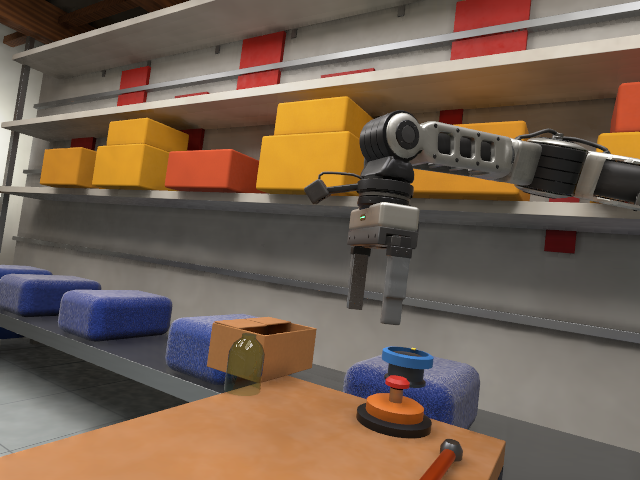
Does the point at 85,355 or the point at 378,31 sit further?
the point at 378,31

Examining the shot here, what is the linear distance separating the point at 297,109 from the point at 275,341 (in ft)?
5.138

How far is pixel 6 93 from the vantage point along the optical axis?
478.4 cm

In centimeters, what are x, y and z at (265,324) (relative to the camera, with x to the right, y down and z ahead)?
(-11.2, 17.3, 87.1)

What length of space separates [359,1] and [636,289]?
2.045 meters

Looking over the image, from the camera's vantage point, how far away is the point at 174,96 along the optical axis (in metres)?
3.391

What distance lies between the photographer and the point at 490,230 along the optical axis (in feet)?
6.784

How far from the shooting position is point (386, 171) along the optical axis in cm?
49.5

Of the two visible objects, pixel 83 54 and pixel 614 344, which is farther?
pixel 83 54

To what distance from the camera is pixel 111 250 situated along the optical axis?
11.803ft

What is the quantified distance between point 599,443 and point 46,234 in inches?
181.24

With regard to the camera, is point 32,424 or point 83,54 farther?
point 83,54

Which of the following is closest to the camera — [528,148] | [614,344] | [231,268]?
[528,148]

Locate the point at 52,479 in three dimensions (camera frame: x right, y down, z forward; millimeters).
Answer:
(-245, 219, 389)

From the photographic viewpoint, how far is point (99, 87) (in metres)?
3.957

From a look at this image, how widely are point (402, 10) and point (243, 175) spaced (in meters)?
1.311

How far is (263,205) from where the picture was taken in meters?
2.376

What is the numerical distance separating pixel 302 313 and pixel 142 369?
95.5 cm

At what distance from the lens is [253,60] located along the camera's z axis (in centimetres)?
295.2

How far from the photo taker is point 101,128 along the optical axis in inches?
138.73

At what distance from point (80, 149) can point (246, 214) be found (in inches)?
51.43

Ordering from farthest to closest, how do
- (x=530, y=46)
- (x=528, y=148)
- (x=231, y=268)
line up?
1. (x=231, y=268)
2. (x=530, y=46)
3. (x=528, y=148)

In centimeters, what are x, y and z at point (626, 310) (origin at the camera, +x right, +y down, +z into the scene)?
(127.3, 29.3, 176.2)
